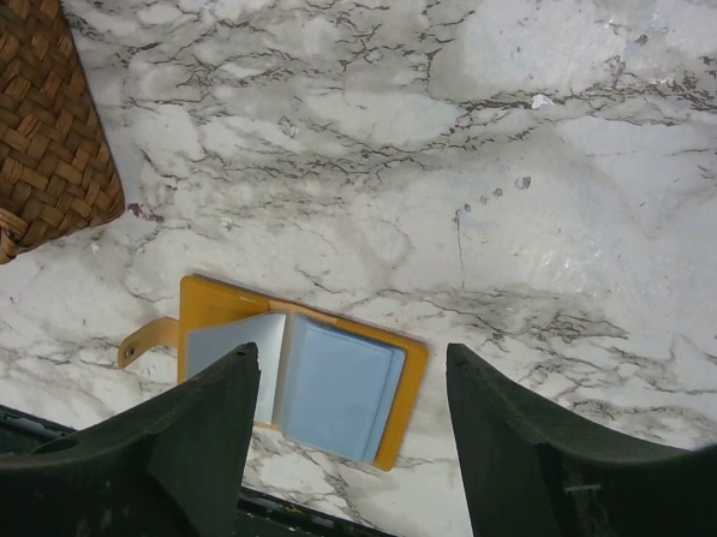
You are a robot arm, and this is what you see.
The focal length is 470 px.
[request] The woven tray @ <48, 173> — how far ahead of the fingertips along the approach axis, in centimeters?
[reply] Roughly 12cm.
[request] How far do the fingertips need to slide left or right to match up with the woven tray @ <48, 173>, in centimeters?
[reply] For the woven tray @ <48, 173>: 15cm to the left.
